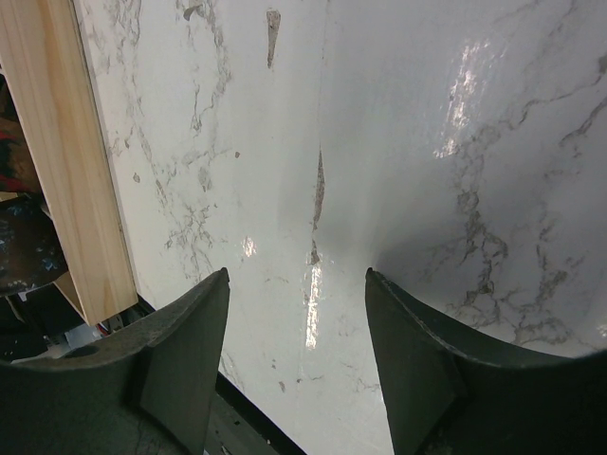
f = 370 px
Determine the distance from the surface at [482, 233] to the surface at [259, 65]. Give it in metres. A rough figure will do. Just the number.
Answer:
0.11
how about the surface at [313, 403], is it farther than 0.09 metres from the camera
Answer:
Yes.
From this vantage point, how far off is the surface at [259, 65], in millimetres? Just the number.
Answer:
153
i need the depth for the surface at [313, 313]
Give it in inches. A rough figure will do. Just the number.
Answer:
7
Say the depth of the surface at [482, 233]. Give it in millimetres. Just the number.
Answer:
115
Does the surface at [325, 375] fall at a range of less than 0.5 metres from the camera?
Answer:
Yes.
